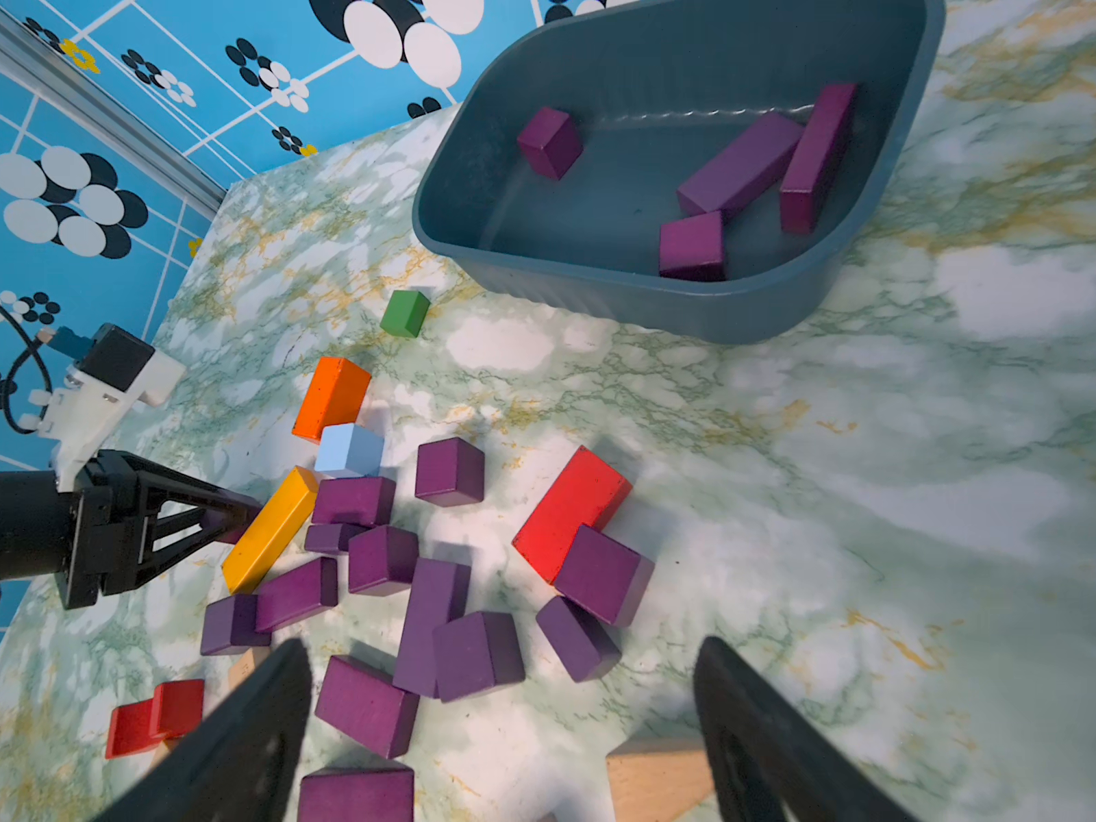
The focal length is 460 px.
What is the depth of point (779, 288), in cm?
17.5
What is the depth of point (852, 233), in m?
0.159
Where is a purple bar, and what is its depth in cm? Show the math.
Pixel: (744, 169)
Edge pixels: (725, 148), (762, 192)
Size in the image = √((762 - 725)² + (192 - 148)²) = 57 px
Physical size ≈ 3.1 cm
Depth = focal length · physical size / size in the image = 460 · 3.1 / 57 = 25.0 cm
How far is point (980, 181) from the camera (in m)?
0.204
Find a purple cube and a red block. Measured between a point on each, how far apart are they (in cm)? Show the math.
Purple cube: pixel (548, 141), depth ≈ 30.8 cm
Red block: pixel (589, 489), depth ≈ 22.4 cm
Offset across the image ≈ 20.2 cm
Depth offset = 30.8 - 22.4 = 8.4 cm
Total distance = √(offset across the image² + depth offset²) = √(20.2² + 8.4²) = 21.9 cm
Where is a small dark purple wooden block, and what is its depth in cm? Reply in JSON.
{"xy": [438, 594], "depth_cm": 24.2}
